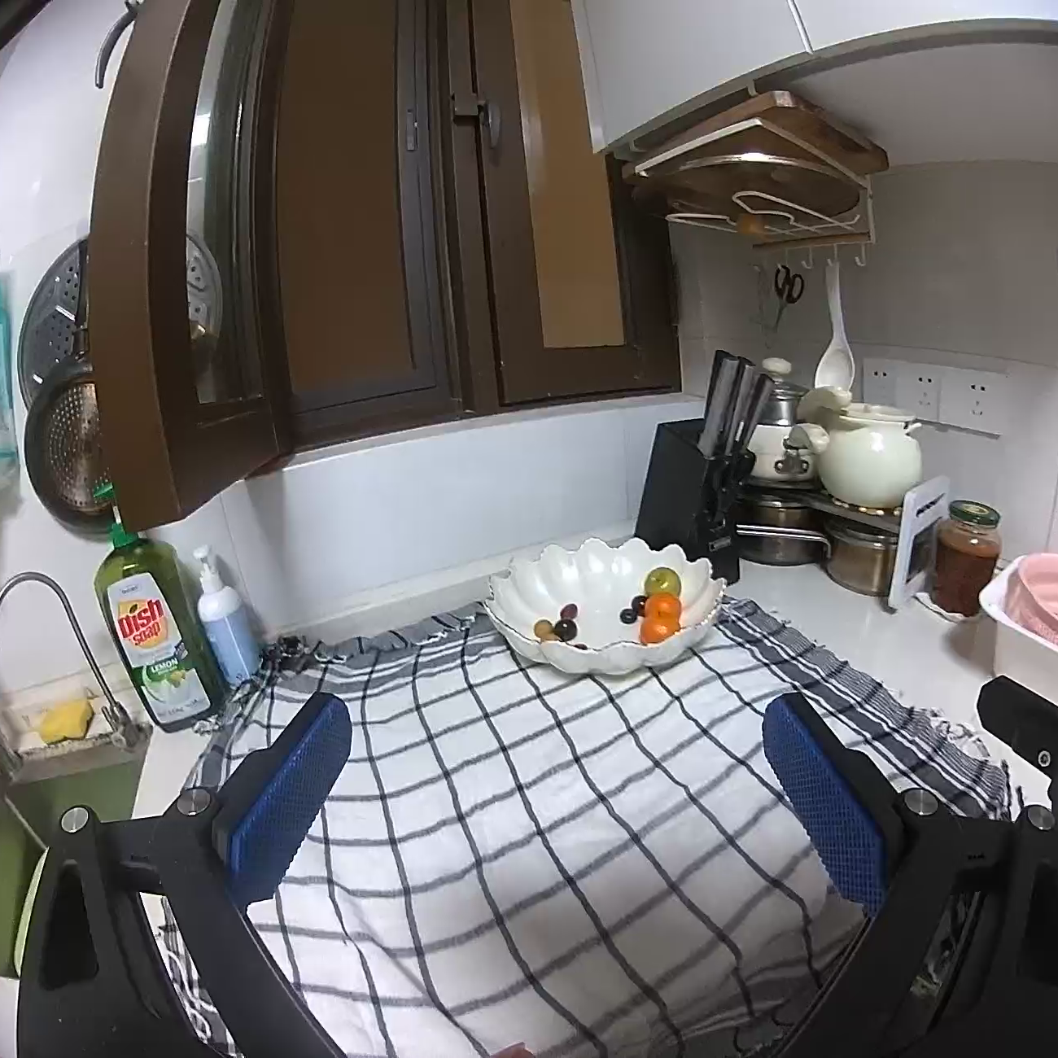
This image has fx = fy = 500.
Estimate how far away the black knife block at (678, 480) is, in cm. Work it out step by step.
Physical span ≈ 18.5 cm
Edge pixels: (672, 422), (688, 557)
Span in the image = sqrt((688 - 672)^2 + (557 - 422)^2) = 136 px
Depth = focal length * physical span / span in the image = 500 * 18.5 / 136 = 68.0 cm
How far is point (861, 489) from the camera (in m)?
0.567
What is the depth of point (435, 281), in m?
0.693
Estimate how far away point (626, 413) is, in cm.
75.9
